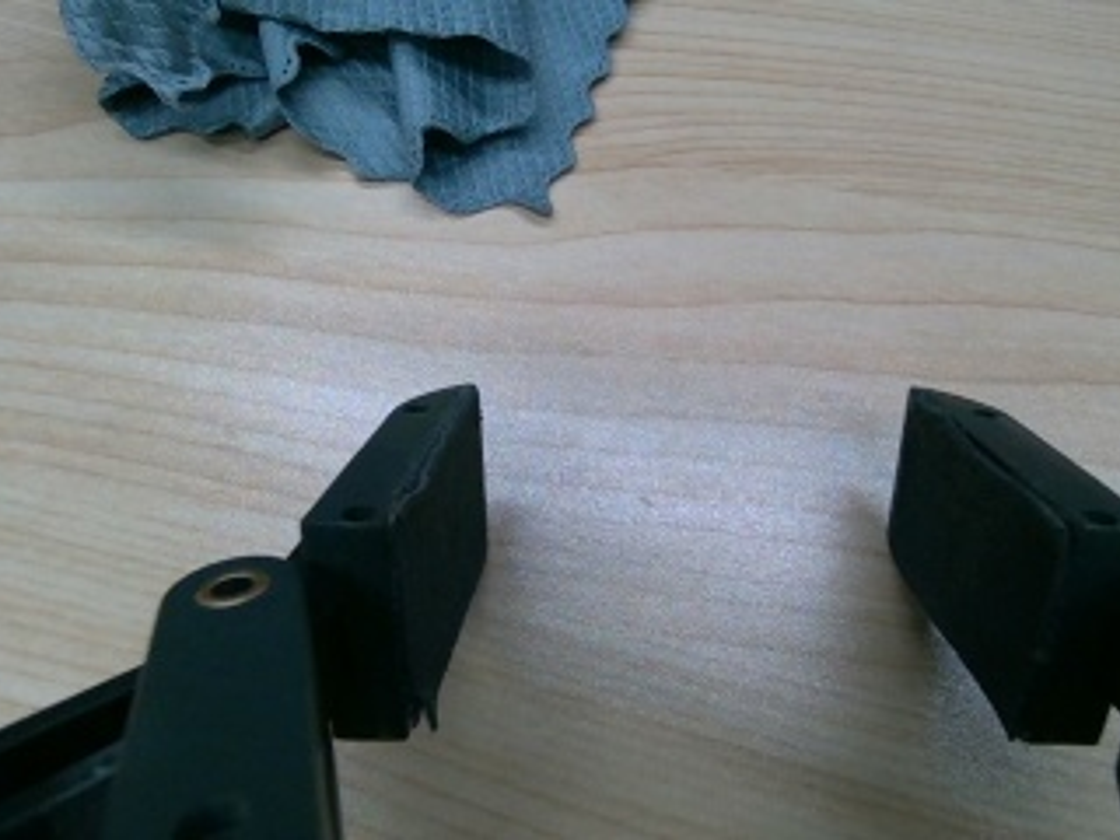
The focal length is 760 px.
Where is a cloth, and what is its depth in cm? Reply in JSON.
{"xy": [362, 82], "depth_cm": 14.5}
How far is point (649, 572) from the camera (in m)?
0.104
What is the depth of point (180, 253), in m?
0.132
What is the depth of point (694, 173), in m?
0.141
